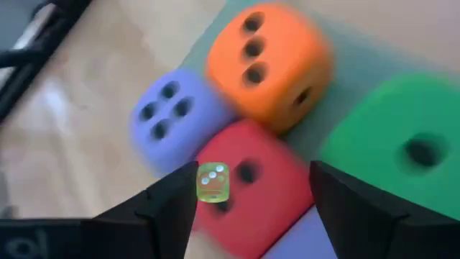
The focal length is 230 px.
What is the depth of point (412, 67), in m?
0.198
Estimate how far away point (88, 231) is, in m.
0.036
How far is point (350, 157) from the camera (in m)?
0.132
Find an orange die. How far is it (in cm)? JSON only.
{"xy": [270, 65], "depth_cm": 16.6}
